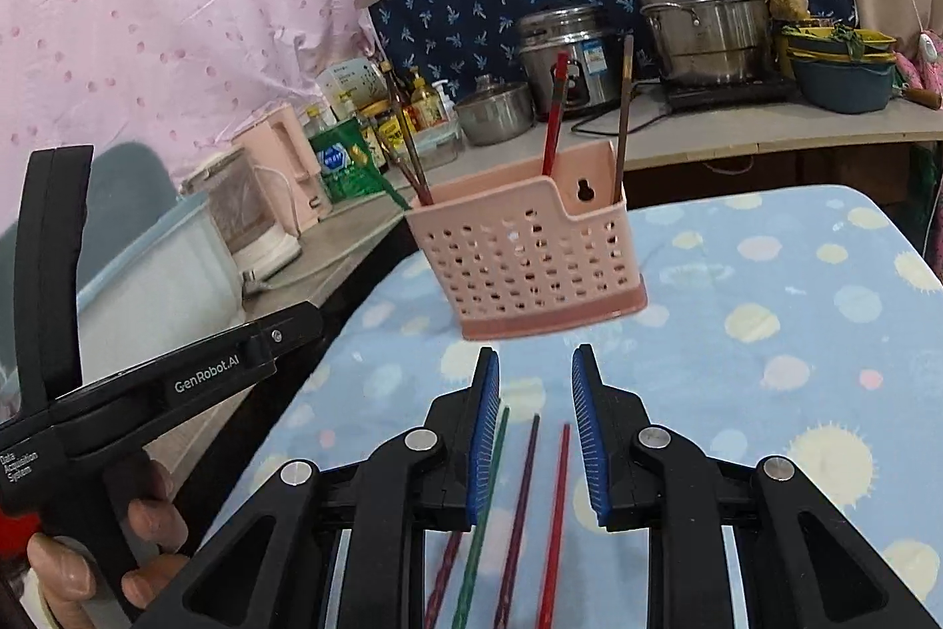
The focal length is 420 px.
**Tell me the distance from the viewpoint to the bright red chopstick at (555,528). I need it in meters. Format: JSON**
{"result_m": 0.217}

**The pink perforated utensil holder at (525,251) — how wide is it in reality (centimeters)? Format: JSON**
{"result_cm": 18.0}

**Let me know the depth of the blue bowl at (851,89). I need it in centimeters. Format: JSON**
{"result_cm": 52.3}

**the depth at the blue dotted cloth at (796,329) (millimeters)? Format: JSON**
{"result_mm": 282}

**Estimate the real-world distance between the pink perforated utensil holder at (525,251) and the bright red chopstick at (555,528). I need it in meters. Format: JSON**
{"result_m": 0.216}

